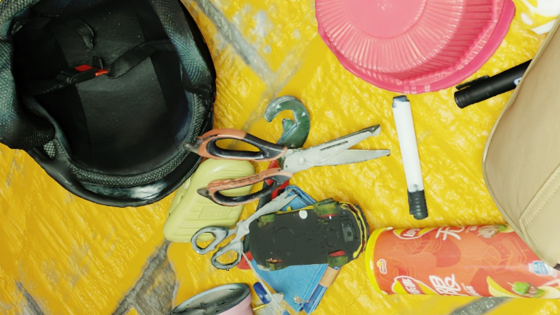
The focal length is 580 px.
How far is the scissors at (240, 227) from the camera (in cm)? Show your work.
Opposite edges: (191, 243), (297, 195)
Real size parallel to the image plane ~ 14.2 cm
Apparent size = sqrt((297 - 191)**2 + (243 - 195)**2) = 116 px
Depth = focal length * real size / apparent size = 580 * 14.2 / 116 = 71.0 cm
